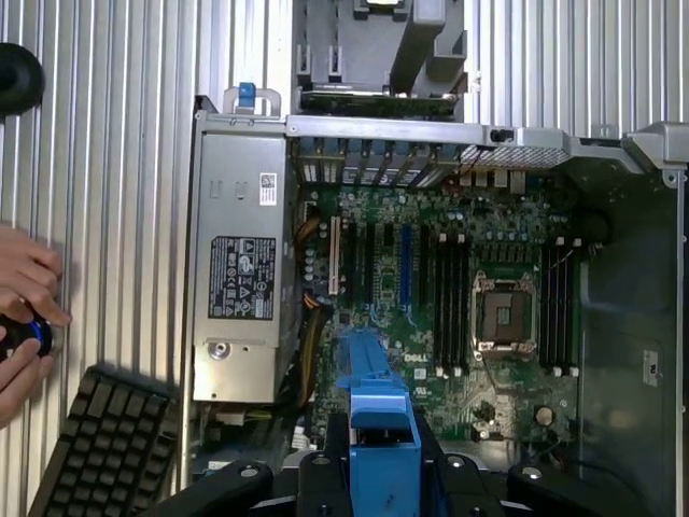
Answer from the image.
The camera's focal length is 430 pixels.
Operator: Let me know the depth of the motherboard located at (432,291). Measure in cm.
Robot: Close to 48.1 cm.
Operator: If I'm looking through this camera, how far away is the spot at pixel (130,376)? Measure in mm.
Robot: Somewhere near 482 mm.
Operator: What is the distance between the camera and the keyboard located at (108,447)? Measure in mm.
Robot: Roughly 445 mm.
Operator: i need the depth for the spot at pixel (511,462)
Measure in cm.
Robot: Roughly 48.7 cm.
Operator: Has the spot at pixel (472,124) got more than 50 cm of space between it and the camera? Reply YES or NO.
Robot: NO.
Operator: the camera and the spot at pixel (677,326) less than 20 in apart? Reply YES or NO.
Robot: YES.
